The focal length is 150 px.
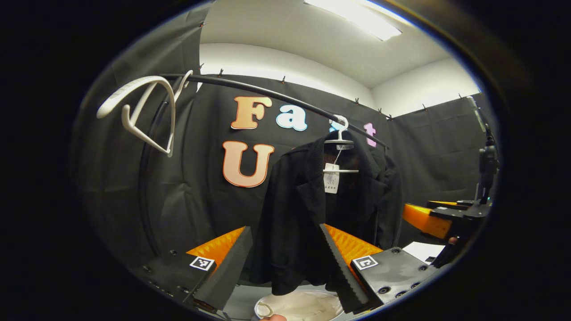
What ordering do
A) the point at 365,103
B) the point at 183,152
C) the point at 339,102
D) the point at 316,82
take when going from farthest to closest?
the point at 365,103
the point at 316,82
the point at 339,102
the point at 183,152

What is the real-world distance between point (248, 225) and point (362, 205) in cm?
77.0

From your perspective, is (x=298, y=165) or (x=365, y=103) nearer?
(x=298, y=165)

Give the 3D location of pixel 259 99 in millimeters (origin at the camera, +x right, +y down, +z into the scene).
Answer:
(-191, -542, 983)

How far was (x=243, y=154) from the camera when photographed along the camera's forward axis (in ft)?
2.95

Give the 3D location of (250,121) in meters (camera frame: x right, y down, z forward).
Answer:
(-0.236, -0.318, 0.939)

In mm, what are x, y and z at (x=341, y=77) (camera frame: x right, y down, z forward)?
(854, -1433, 1656)

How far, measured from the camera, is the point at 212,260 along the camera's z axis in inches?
2.76

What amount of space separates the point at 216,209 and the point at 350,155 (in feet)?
2.92

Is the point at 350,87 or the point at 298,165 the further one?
the point at 350,87

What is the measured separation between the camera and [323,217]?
1.088ft

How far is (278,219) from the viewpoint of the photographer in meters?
0.36

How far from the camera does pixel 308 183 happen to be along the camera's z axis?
358 millimetres

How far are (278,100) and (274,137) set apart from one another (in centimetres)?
36.3

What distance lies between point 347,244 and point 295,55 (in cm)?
219.9

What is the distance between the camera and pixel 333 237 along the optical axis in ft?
0.37

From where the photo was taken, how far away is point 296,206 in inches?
14.43

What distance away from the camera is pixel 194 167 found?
803 millimetres

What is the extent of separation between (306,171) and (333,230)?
0.25m

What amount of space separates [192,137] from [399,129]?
1657 mm

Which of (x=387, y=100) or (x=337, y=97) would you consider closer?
(x=337, y=97)

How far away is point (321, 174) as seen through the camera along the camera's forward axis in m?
0.35

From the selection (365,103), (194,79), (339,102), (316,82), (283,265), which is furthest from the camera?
(365,103)
